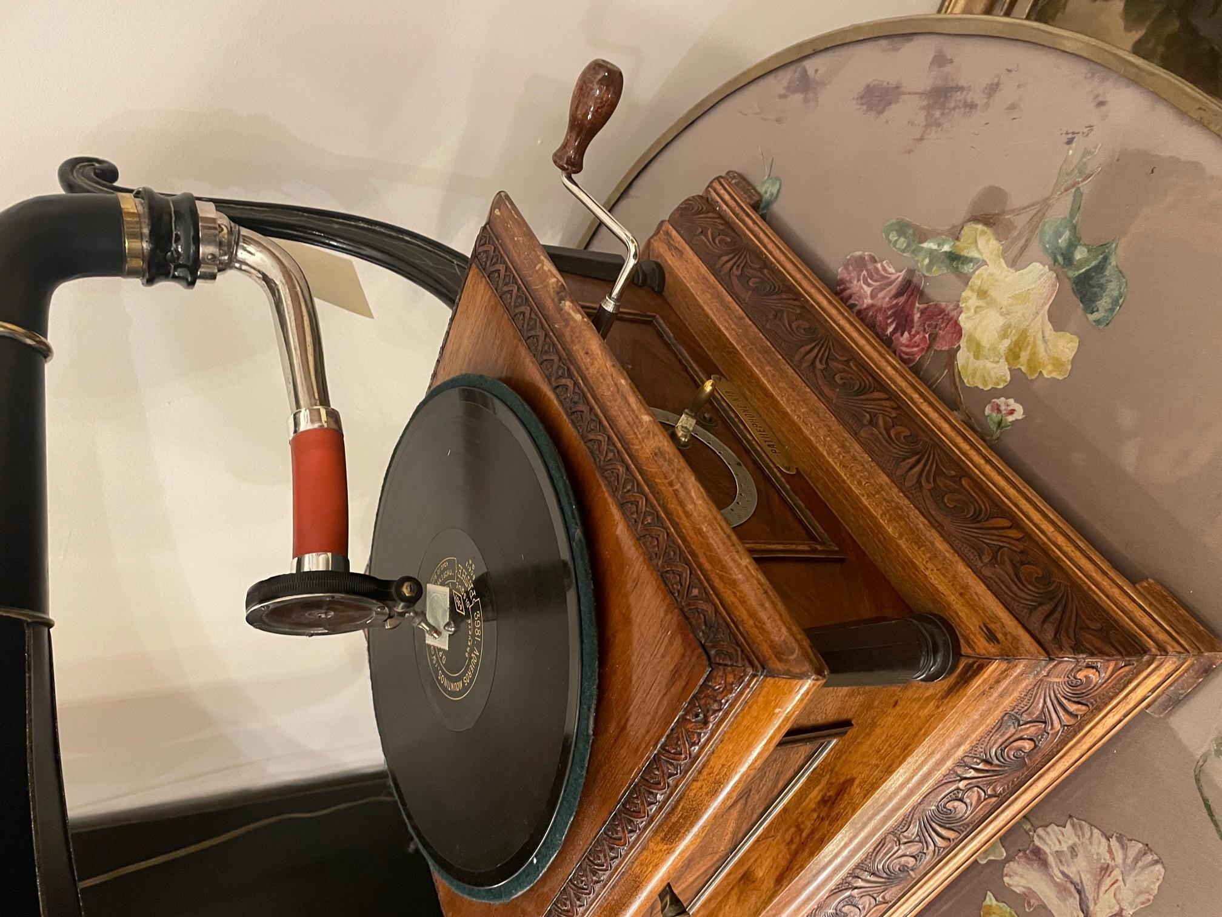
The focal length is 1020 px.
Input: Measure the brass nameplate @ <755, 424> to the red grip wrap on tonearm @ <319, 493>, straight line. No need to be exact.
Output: 23 cm
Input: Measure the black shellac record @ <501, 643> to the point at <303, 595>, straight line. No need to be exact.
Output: 10 cm
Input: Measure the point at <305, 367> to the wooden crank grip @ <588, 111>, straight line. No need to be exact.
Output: 20 cm
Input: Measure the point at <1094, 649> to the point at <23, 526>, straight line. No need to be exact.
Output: 47 cm
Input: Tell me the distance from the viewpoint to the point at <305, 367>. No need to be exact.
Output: 53 cm
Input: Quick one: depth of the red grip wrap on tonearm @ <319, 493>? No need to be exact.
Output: 49 cm
